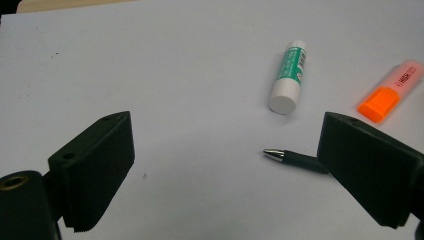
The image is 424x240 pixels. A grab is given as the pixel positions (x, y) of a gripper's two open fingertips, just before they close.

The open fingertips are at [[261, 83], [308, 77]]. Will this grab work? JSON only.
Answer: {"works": true}

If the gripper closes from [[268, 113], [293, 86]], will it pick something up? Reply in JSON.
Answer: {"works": false, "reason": "finger_hits_object"}

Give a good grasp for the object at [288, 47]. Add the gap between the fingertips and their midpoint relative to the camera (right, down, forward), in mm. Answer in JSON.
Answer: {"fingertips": [[267, 72], [308, 84]], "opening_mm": 45, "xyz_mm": [83, -46, 238]}

